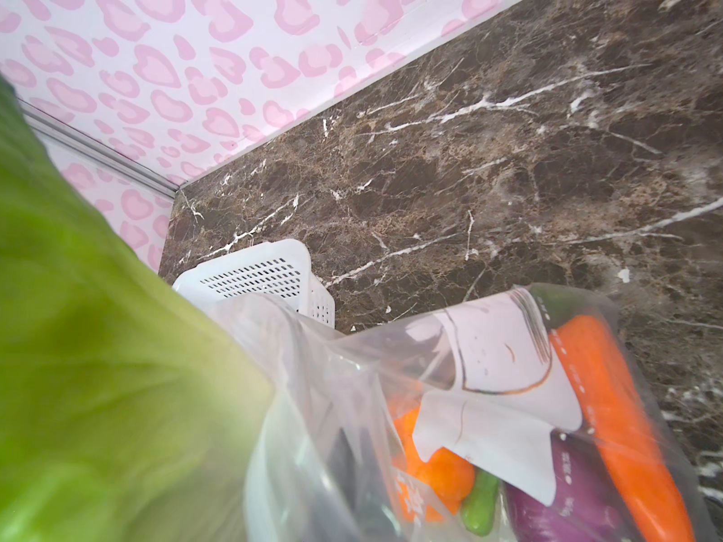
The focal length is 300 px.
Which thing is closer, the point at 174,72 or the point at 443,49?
the point at 443,49

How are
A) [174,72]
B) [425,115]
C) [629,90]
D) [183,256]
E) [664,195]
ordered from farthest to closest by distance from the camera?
[183,256] > [174,72] > [425,115] > [629,90] > [664,195]

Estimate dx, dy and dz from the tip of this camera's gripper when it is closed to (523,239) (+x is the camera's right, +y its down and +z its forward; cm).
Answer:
(16.6, -8.1, 21.9)

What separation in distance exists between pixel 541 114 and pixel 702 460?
308 mm

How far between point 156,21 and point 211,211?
0.30 m

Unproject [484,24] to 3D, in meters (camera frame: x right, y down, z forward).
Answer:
(0.161, -0.305, 0.410)

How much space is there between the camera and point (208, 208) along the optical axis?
0.66 meters

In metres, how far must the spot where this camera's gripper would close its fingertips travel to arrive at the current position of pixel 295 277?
0.30

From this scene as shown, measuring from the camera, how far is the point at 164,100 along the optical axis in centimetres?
56.3

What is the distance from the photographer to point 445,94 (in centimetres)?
41.0

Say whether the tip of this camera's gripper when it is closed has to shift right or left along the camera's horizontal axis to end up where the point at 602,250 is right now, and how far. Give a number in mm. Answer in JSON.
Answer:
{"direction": "right", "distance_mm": 217}

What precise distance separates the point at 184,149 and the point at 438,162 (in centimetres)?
59.6

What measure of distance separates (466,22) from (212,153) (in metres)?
0.56

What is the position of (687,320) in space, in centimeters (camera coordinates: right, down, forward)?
(24.6, 3.5, 23.9)

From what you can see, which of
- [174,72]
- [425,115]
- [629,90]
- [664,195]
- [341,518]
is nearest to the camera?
[341,518]

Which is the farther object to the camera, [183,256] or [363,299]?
[183,256]

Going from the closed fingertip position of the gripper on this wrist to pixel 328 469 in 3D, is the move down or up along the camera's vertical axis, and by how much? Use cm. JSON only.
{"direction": "down", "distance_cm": 4.0}

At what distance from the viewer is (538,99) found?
1.129 feet

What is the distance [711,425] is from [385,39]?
53.9 centimetres

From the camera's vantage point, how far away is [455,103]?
398 millimetres

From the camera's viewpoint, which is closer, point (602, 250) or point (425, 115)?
point (602, 250)

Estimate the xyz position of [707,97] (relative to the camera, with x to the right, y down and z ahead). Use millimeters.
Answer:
(292, -137, 270)

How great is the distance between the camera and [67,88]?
0.54m

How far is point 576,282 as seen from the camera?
281mm

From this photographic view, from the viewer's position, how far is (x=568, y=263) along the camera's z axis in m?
0.29

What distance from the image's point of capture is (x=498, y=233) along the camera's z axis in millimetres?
326

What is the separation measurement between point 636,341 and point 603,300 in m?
0.04
